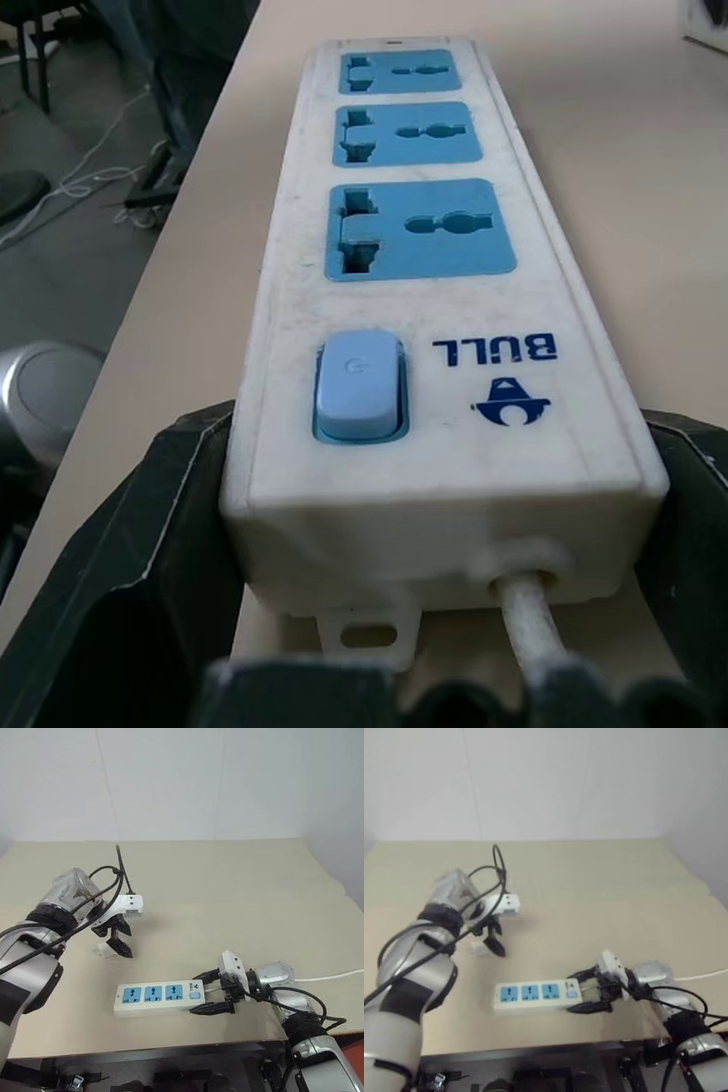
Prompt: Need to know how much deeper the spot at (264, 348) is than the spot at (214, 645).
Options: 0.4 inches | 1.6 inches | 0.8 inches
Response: 0.8 inches

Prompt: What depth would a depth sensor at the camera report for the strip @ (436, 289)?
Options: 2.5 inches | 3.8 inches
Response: 3.8 inches

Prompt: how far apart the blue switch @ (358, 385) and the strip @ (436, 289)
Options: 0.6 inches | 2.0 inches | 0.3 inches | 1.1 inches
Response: 1.1 inches

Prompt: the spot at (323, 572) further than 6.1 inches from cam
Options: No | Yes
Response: No

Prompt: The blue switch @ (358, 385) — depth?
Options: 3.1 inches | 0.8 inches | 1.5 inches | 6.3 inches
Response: 3.1 inches

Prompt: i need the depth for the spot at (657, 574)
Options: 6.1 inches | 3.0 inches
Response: 3.0 inches

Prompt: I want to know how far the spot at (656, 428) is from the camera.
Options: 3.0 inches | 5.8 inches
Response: 3.0 inches

